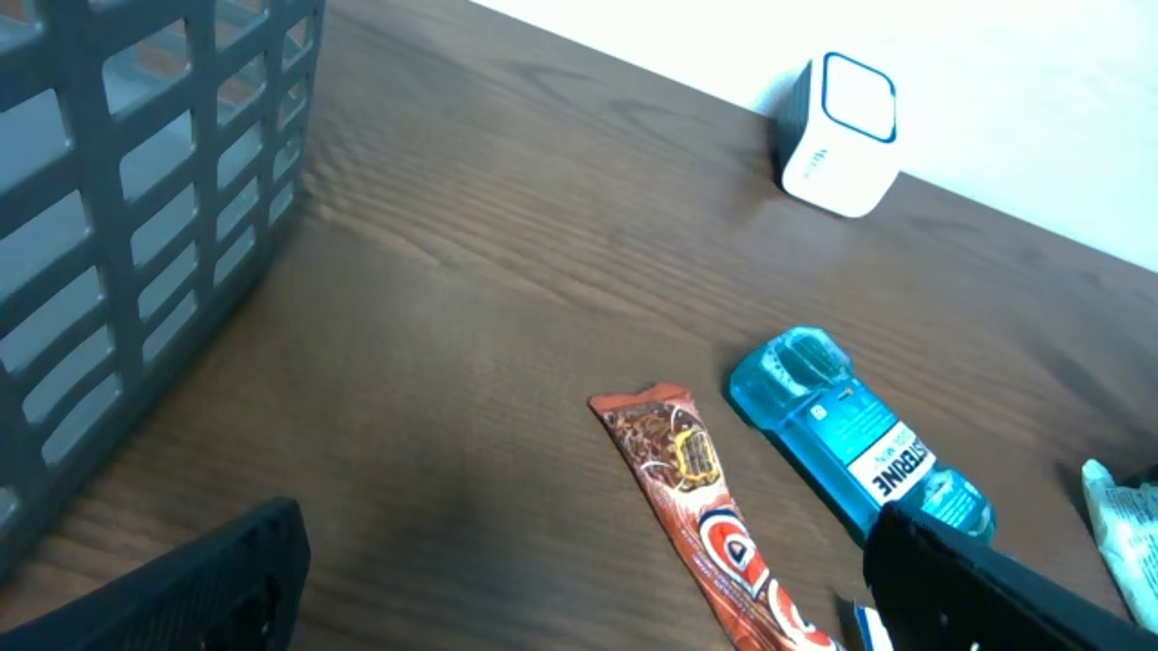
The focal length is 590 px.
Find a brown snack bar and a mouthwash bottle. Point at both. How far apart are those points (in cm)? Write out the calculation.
Brown snack bar: pixel (654, 424), depth ~ 26.6 cm
Mouthwash bottle: pixel (838, 433), depth ~ 28.4 cm
Offset in the image plane ~ 9.2 cm
Depth offset = 28.4 - 26.6 = 1.8 cm
Total distance = sqrt(offset in the image plane**2 + depth offset**2) = sqrt(9.2**2 + 1.8**2) = 9.4 cm
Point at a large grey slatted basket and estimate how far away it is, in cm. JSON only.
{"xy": [158, 87], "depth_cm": 12.7}
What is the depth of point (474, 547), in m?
0.223
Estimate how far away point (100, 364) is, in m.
0.153
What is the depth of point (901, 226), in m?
0.535
